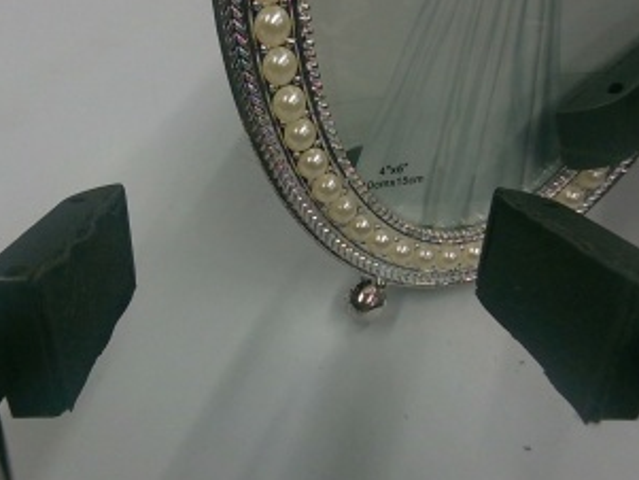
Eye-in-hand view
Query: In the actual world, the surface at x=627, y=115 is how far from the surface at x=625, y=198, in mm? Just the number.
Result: 64
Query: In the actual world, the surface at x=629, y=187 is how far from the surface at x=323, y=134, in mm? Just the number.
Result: 150
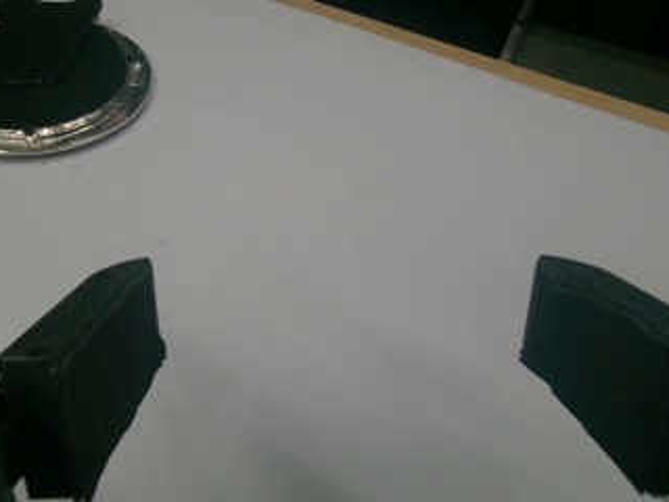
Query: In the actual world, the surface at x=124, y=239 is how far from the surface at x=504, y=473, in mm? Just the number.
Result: 163
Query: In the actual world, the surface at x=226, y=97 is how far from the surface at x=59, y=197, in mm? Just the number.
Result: 125
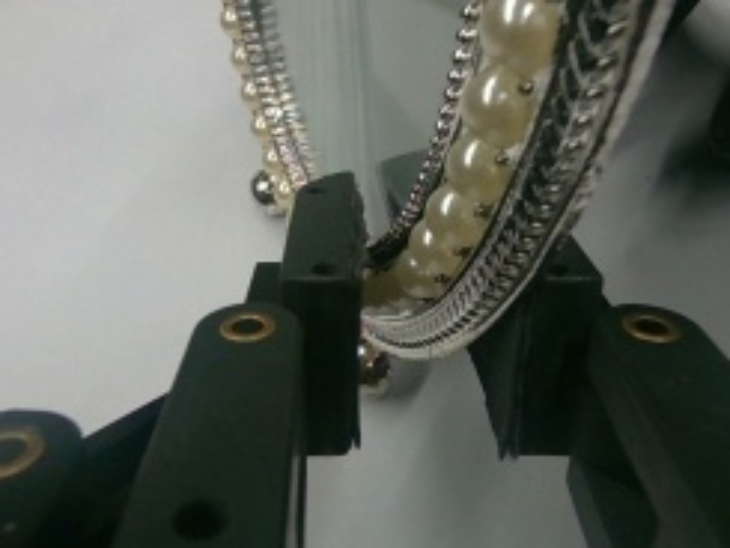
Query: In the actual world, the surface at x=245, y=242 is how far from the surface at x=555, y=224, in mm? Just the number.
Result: 108
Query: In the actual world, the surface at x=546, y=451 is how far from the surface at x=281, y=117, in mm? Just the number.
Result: 93
